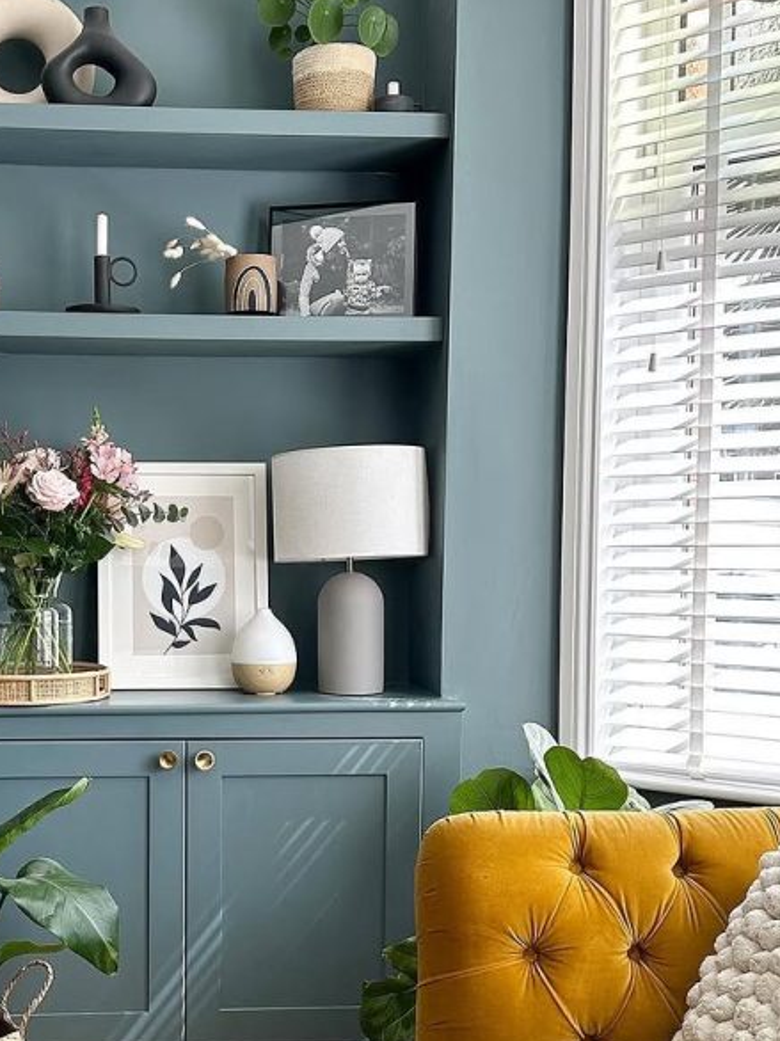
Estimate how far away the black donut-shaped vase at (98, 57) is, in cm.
290.8
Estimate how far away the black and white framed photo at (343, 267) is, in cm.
308.4
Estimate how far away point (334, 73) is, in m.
2.94
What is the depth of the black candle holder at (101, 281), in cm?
299.4
